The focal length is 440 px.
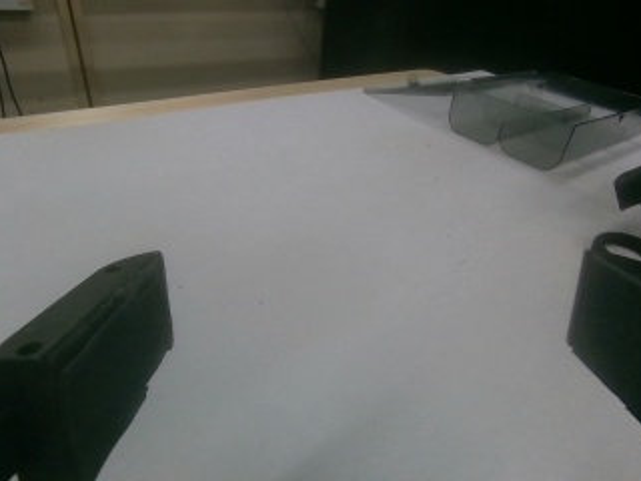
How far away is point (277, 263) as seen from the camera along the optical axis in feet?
0.782

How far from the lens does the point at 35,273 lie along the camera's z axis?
0.215 metres

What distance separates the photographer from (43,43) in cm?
109.9

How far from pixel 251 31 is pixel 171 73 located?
28.3 cm

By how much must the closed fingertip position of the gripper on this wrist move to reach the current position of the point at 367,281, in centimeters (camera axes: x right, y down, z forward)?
(1.4, 1.4, 11.9)

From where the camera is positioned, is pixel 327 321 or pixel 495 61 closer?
pixel 327 321

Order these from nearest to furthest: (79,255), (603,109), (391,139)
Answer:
(79,255), (391,139), (603,109)

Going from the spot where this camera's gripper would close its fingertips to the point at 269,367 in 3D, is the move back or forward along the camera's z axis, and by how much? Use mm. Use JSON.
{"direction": "forward", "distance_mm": 67}

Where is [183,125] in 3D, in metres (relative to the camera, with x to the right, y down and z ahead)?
(-0.121, -0.102, 0.387)

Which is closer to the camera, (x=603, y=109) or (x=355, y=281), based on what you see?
(x=355, y=281)

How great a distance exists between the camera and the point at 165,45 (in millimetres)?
1239

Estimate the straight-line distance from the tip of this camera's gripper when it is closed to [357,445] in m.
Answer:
0.079

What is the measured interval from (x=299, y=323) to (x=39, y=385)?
15.1 centimetres

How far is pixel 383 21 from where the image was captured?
110.1 centimetres

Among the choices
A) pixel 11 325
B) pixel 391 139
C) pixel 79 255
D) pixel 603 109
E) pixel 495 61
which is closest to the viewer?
pixel 11 325

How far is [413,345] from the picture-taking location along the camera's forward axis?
0.197m

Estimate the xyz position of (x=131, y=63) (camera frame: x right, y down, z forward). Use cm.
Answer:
(-52.8, -49.5, 121.5)

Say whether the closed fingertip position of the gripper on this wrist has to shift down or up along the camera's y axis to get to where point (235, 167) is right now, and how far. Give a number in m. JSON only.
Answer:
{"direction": "up", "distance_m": 0.063}

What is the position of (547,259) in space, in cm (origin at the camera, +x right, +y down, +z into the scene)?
(13.9, 1.2, 26.3)

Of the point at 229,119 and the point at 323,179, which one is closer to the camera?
the point at 323,179

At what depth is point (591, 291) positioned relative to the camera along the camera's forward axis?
3.39 inches

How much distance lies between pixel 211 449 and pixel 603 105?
20.35 inches

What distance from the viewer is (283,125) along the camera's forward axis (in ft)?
1.329

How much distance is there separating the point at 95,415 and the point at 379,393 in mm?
130

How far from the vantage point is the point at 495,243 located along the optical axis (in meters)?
0.274

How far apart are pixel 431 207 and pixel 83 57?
3.901 ft

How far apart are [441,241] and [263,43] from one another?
1317mm
